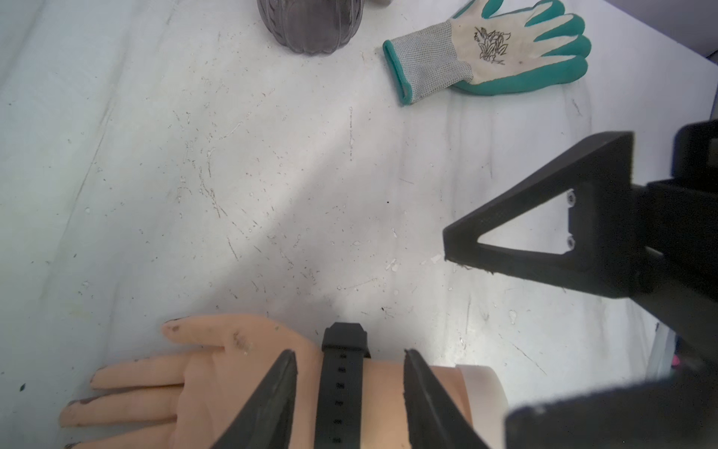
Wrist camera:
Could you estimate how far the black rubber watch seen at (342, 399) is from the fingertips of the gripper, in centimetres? 4.9 cm
